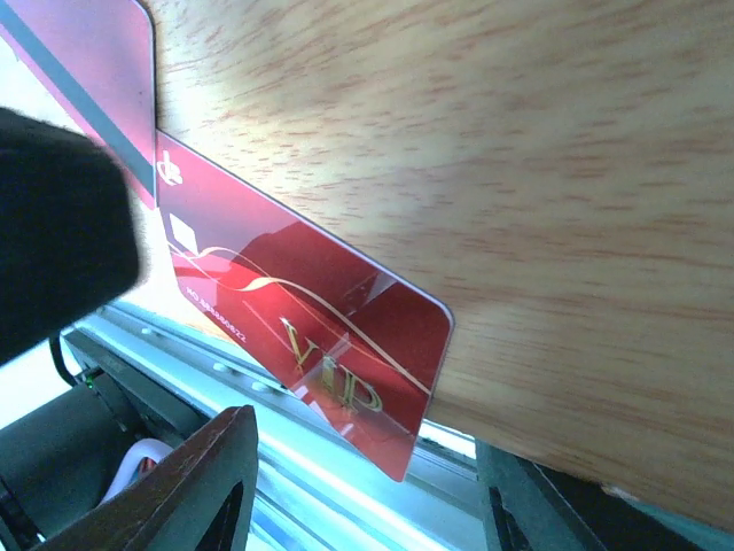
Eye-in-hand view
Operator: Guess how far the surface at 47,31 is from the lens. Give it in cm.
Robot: 11.6
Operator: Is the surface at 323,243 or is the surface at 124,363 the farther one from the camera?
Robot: surface at 124,363
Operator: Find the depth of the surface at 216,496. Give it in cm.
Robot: 7.6
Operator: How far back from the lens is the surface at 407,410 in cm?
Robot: 8.3
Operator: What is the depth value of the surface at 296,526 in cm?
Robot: 16.6
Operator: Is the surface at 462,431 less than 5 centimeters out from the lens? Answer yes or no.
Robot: No.
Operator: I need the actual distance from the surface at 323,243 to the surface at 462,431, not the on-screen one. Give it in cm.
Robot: 4.0
